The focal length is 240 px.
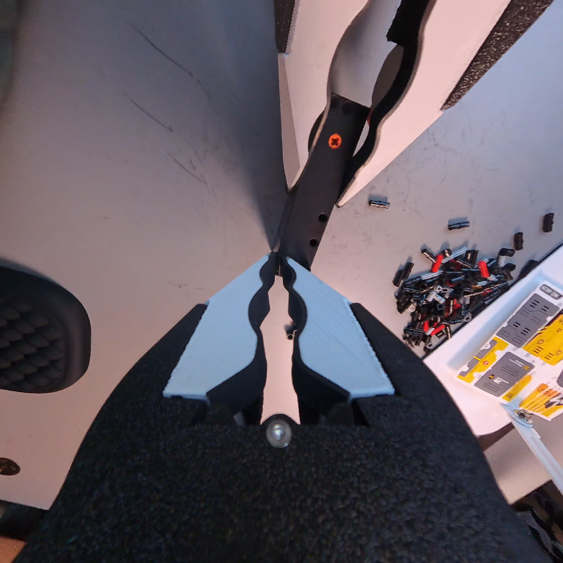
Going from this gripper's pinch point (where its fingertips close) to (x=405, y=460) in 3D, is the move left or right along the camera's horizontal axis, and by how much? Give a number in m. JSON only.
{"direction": "right", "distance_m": 0.025}

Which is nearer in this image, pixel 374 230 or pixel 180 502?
pixel 180 502

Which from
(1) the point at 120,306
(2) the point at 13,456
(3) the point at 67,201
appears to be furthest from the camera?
(2) the point at 13,456

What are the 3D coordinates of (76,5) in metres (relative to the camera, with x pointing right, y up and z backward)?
(-0.125, 0.169, -0.145)

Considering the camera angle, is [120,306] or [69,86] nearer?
[69,86]

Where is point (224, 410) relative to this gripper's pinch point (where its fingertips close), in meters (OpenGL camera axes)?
(-0.014, -0.047, 0.094)

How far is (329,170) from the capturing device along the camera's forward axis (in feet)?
0.44

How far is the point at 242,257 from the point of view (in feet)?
0.69

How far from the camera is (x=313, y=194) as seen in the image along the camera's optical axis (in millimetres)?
139

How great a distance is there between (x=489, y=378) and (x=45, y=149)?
0.46 meters

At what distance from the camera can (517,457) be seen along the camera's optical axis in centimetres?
33.7

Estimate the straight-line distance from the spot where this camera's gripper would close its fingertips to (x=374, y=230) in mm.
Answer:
101

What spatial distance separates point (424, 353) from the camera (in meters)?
0.26

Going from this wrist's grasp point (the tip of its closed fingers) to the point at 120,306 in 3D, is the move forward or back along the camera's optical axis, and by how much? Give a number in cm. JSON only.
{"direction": "forward", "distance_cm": 7.1}

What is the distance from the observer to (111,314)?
0.23 metres

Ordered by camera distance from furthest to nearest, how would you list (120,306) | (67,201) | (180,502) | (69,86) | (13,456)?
(13,456), (120,306), (67,201), (69,86), (180,502)

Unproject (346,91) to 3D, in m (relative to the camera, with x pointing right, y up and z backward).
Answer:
(0.046, 0.134, -0.167)

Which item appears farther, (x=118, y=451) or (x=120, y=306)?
(x=120, y=306)

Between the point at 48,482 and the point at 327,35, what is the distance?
0.54m

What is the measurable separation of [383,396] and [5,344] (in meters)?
0.31

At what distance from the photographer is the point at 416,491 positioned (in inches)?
1.71

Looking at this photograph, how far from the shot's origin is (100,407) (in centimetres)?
26.9

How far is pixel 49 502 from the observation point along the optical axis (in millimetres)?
331

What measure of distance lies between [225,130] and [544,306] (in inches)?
13.05

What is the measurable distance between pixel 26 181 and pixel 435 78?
10.64 inches

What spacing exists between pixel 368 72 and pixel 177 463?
0.23 metres

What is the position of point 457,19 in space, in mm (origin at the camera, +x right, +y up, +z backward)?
(61, 91, -82)
